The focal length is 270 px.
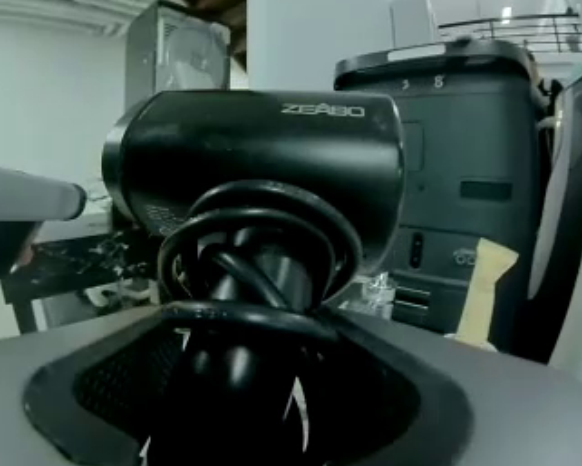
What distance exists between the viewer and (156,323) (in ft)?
0.27

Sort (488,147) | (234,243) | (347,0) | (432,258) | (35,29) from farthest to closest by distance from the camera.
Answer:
(35,29) → (347,0) → (432,258) → (488,147) → (234,243)

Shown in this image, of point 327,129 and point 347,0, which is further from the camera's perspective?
point 347,0

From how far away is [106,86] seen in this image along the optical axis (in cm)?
229.7

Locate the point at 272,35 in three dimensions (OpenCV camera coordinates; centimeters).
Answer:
(-3.9, -59.4, 68.9)

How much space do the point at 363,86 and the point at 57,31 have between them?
3.19 m

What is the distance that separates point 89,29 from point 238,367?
3.45 meters

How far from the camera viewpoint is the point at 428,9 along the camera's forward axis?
1346mm

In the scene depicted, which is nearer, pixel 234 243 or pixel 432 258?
pixel 234 243

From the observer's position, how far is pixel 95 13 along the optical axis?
159.7cm

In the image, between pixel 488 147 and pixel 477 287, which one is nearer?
pixel 477 287

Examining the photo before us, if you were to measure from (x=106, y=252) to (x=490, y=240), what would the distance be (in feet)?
3.11

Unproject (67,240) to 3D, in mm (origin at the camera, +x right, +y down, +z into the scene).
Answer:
(-546, 44, 555)

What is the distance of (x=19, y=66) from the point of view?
1.51 metres

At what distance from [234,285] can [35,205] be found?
145 mm

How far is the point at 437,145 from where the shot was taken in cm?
58.4

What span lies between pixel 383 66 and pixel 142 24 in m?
1.52

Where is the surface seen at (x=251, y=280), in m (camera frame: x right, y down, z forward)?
(-0.012, 0.015, 0.086)

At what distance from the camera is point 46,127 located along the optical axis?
76.30 inches

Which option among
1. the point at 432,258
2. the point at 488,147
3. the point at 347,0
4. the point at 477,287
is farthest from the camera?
the point at 347,0

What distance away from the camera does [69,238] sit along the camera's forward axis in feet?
1.84

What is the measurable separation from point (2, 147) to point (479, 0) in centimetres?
740.0

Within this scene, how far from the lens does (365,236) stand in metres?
0.11
